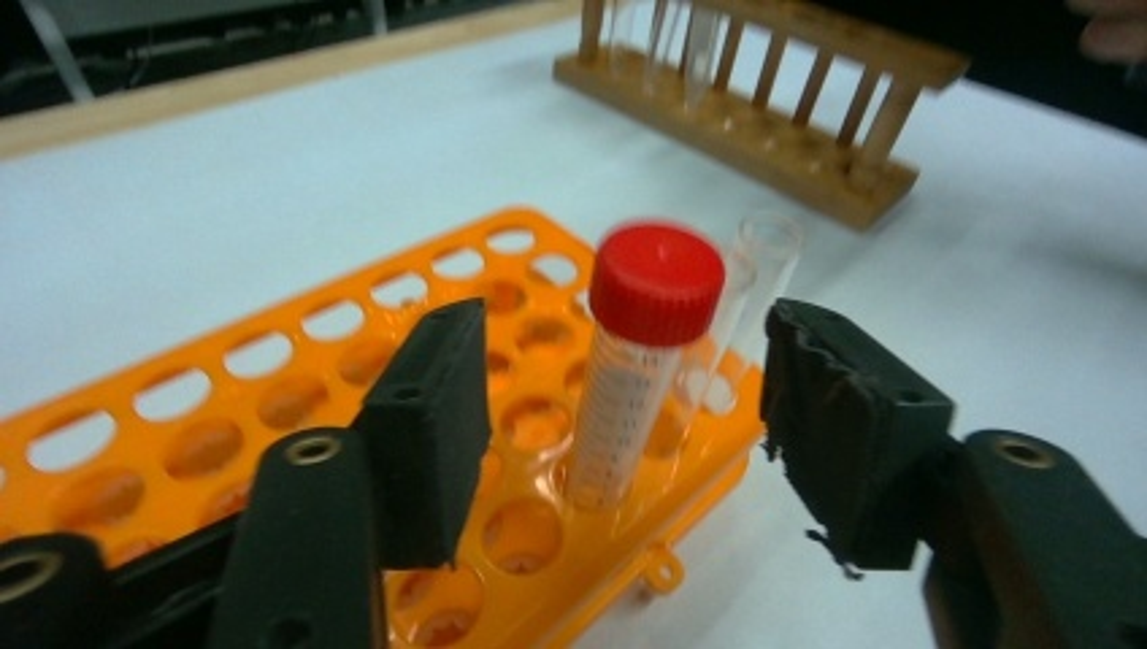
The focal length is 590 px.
Which way should someone move the wooden stand at pixel (837, 171) so it appears centred left-to-right in the photo, with the camera unchanged? Left
To reach the red cap at pixel (658, 269), which vertical direction in the picture must the orange rack at pixel (128, 458) travel? Up
With respect to the orange rack at pixel (128, 458), does the wooden stand at pixel (837, 171) appear down or up in the frame? Up
Which way along the image's horizontal axis does the red cap at pixel (658, 269) need to go to meet the wooden stand at pixel (837, 171)? Reply with left or right. Right
